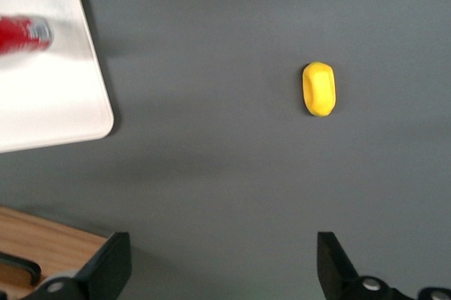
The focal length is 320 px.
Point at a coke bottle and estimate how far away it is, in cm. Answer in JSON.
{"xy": [6, 36], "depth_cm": 37.2}
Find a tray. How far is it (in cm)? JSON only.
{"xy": [46, 104], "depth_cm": 50.0}
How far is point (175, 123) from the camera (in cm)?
51.4
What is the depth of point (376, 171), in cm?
54.7
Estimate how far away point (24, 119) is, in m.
0.508
